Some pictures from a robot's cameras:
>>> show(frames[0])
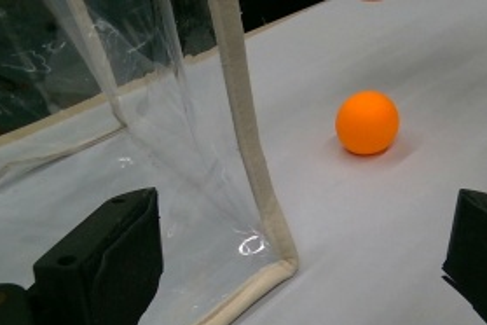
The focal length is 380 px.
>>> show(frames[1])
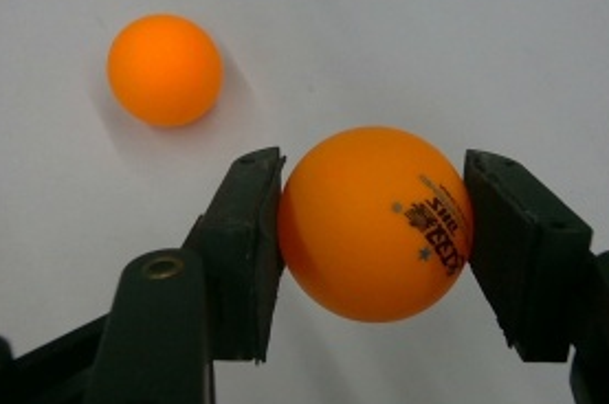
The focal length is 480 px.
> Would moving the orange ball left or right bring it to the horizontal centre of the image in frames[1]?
Right.
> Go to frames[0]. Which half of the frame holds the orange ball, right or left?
Right.
